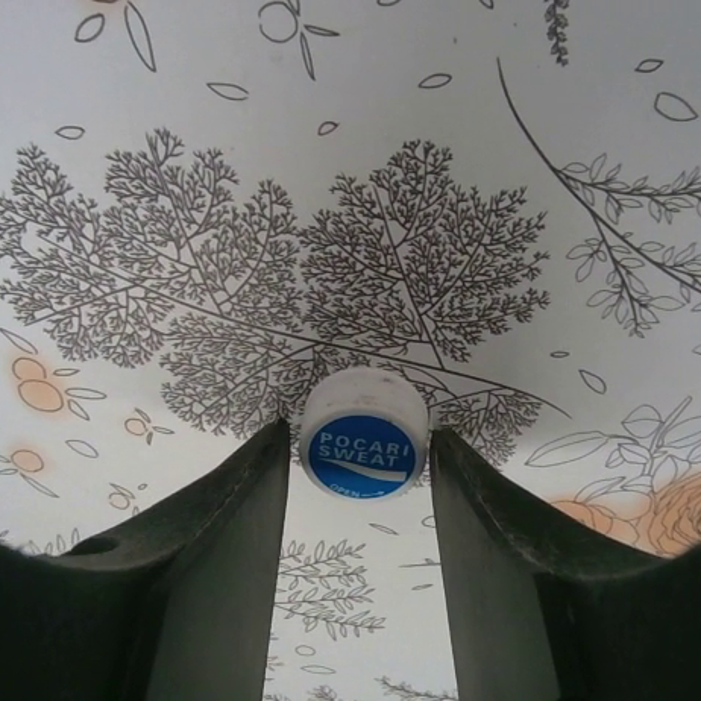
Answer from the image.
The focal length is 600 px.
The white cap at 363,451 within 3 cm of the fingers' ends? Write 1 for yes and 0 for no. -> 1
